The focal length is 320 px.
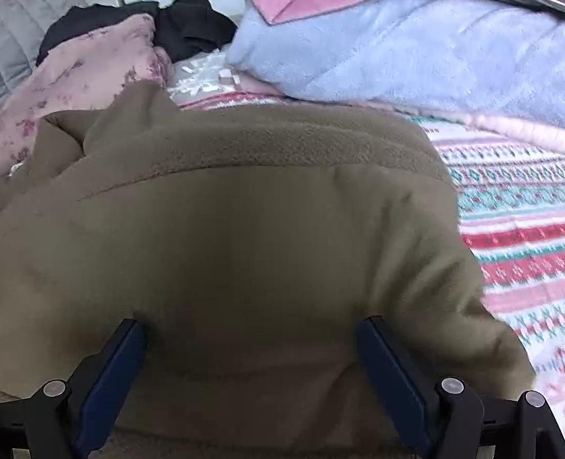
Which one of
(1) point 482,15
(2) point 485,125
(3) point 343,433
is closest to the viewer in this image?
(3) point 343,433

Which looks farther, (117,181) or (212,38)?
(212,38)

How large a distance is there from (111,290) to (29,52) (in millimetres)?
1096

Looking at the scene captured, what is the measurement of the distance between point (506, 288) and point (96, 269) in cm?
23.3

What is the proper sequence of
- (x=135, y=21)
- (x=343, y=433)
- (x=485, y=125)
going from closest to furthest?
(x=343, y=433) → (x=485, y=125) → (x=135, y=21)

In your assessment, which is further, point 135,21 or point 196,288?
point 135,21

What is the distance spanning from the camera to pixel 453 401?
0.066 m

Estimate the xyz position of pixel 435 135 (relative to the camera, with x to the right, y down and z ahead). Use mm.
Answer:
(152, -92, 283)

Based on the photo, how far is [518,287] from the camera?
166mm

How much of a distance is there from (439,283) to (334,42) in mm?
249

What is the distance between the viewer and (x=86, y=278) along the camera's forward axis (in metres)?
0.128

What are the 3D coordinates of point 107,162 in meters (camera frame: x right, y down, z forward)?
(-0.098, -0.039, 0.162)

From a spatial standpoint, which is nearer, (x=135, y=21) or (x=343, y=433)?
(x=343, y=433)

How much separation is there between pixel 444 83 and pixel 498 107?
2.35 inches

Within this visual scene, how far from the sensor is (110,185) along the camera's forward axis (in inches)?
6.05

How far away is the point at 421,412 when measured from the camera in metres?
0.066

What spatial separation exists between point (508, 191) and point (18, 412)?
1.043 feet

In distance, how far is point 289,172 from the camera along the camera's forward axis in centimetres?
14.5

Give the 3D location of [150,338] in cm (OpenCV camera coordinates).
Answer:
(-5.2, 4.4, 11.7)

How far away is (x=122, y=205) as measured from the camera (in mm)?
146

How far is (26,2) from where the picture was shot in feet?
2.086

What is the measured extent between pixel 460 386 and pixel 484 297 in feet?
0.397

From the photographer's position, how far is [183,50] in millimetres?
587
